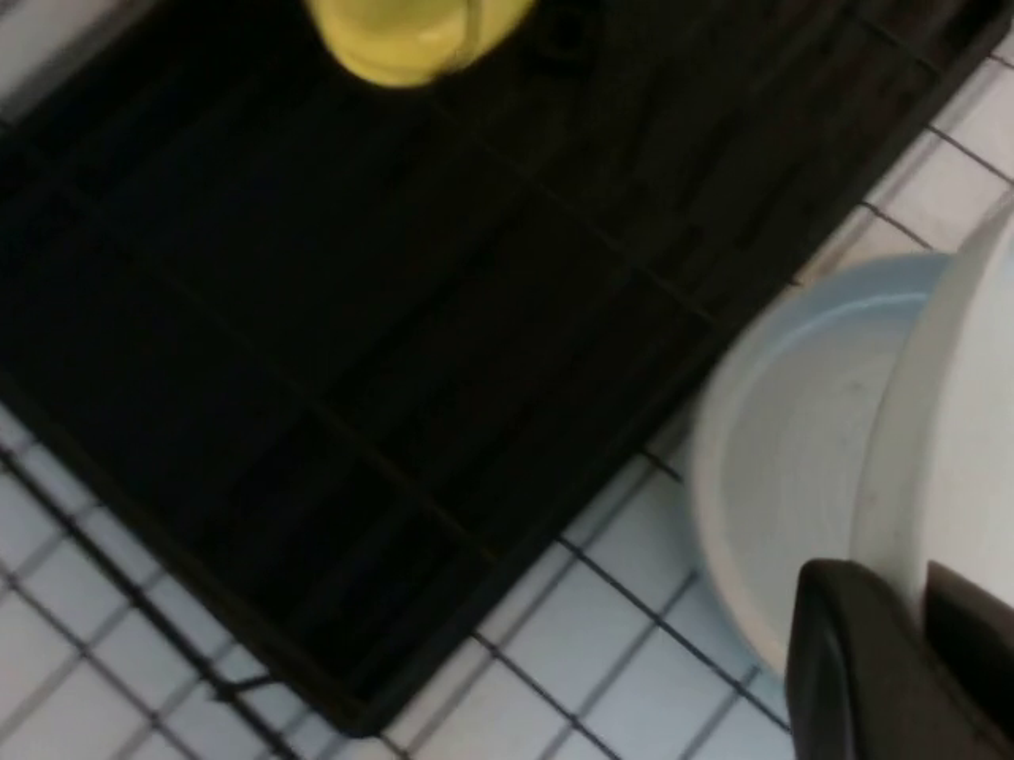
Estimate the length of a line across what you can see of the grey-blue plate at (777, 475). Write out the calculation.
True span: about 14.2 cm
Edge pixels: (727, 614), (846, 270)
Span in pixels = sqrt((846 - 727)^2 + (614 - 270)^2) = 364 px
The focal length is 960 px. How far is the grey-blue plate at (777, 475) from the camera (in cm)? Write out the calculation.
Depth = focal length * true span / span in pixels = 960 * 14.2 / 364 = 37.5 cm
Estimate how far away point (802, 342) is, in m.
0.38
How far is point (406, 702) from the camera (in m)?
0.36
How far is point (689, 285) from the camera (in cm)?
39.9
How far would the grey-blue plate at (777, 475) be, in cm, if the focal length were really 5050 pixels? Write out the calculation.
Depth = focal length * true span / span in pixels = 5050 * 14.2 / 364 = 197.0 cm
